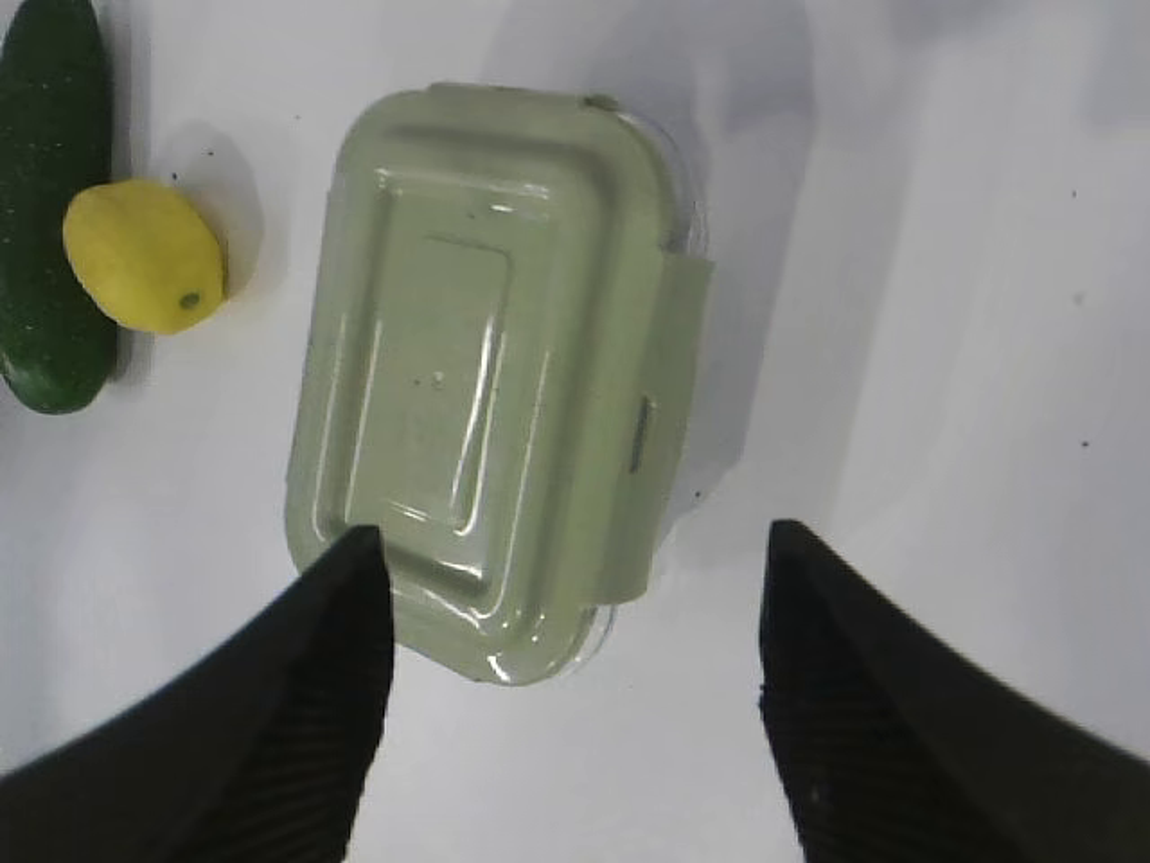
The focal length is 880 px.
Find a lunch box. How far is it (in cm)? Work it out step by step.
Location: (484, 358)
Edge pixels: (456, 671), (540, 95)
Apparent span = sqrt((540 - 456)^2 + (671 - 95)^2) = 582 px
True span: about 14.1 cm
Depth = focal length * true span / apparent span = 880 * 14.1 / 582 = 21.3 cm
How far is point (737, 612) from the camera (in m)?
0.24
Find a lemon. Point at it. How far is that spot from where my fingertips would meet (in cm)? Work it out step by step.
Where the fingertips would meet: at (570, 584), depth: about 12.1 cm
Lemon: at (146, 256), depth: about 30.7 cm
Forward = object depth - fingertip depth = 30.7 - 12.1 = 18.6 cm
Right of the fingertips: about -14.9 cm
Down from the fingertips: about -7.5 cm
Total distance = sqrt(forward^2 + right^2 + down^2) = sqrt(18.6^2 + (-14.9)^2 + (-7.5)^2) = 25.0 cm
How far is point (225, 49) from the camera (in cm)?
32.8
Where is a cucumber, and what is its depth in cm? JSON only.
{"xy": [49, 196], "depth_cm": 34.6}
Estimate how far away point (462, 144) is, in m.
0.21
